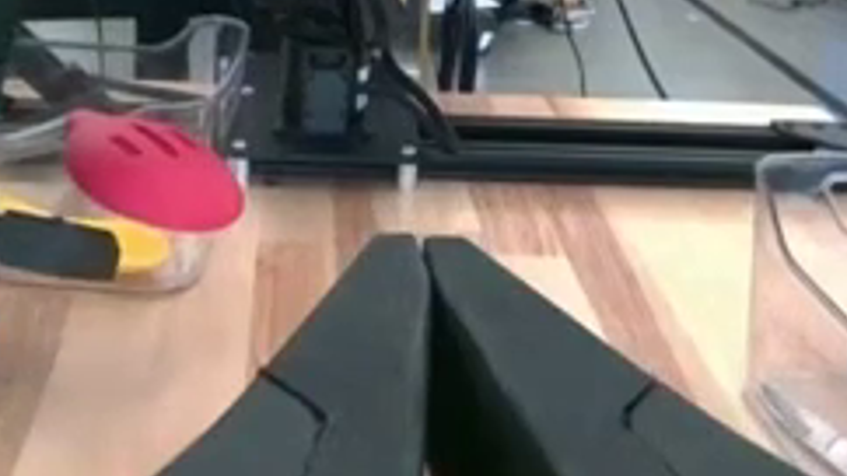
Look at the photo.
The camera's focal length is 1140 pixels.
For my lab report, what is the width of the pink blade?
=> 4 cm
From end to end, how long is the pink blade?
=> 8 cm
